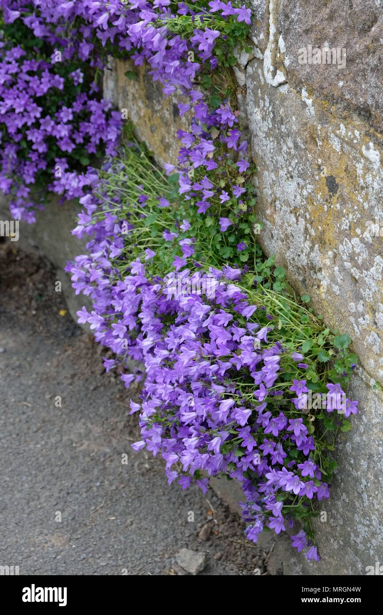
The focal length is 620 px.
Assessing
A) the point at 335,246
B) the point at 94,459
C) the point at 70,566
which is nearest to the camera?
the point at 335,246

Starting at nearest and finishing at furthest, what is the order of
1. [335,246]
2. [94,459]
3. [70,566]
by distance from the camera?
[335,246], [70,566], [94,459]

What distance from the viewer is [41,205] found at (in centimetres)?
440

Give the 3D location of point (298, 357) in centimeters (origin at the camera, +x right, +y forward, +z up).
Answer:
(40, 233, -19)

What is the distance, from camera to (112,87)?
4.04 meters

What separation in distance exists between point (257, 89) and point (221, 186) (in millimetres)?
451

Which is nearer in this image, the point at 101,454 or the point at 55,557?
the point at 55,557

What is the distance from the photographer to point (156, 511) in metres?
3.25

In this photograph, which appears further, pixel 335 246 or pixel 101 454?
pixel 101 454

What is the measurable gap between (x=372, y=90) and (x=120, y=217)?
1775 millimetres

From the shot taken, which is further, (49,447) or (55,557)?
(49,447)

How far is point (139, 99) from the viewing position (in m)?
3.78

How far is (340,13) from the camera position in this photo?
2.12 m

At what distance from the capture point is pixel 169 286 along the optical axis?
277cm

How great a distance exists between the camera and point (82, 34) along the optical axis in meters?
3.82

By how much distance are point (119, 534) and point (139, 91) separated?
2515 millimetres

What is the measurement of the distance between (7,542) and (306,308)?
1.79 metres

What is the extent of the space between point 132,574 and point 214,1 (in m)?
2.59

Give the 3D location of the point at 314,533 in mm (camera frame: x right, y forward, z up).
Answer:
(541, 2730, -993)

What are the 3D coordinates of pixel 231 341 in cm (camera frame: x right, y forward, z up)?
(16, 251, -14)

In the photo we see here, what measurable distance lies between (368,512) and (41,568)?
1492mm

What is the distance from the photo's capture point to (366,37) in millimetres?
2033

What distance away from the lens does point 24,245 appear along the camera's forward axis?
5195mm
